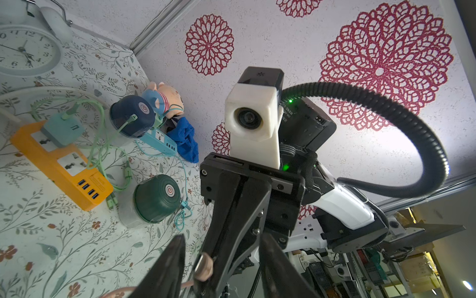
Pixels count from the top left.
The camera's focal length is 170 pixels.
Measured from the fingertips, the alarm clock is 39.6 cm away.
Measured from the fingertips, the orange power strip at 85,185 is 31.5 cm away.
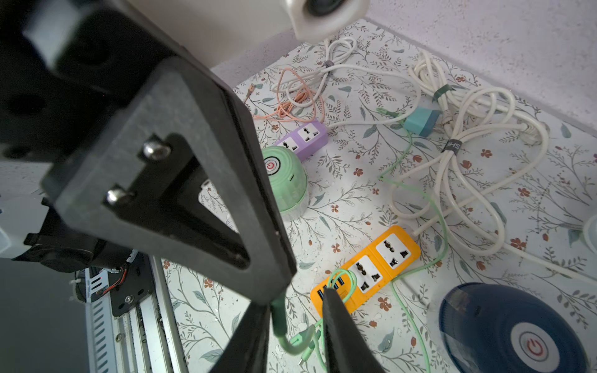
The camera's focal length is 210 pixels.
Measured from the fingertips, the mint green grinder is 19.4 cm away.
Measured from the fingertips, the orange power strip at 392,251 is 23.8 cm away.
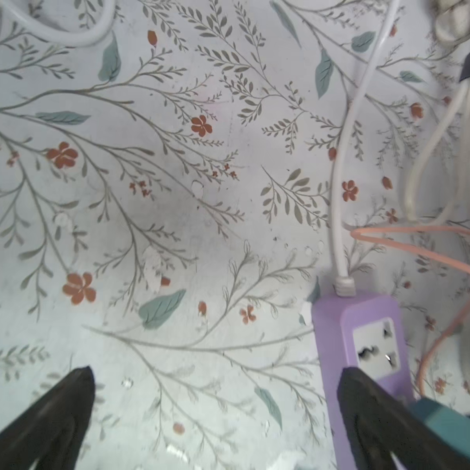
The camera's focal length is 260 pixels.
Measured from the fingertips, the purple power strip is 11.8 cm away.
